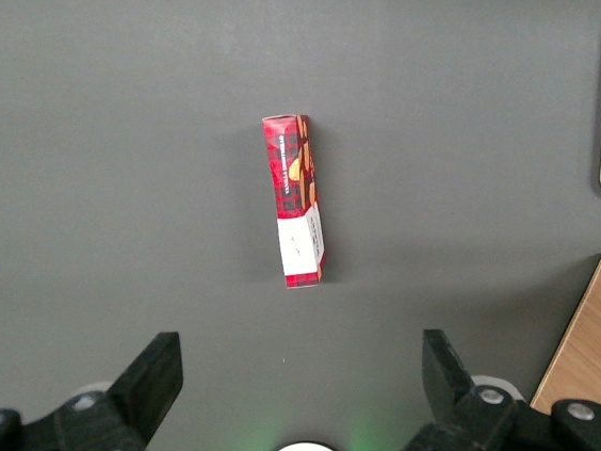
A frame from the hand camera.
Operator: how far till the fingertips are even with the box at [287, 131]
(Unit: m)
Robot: 0.342
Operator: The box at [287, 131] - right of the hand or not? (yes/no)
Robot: no
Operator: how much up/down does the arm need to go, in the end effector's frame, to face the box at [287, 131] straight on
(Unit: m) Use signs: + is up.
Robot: 0.078
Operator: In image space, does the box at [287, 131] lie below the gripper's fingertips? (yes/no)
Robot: no
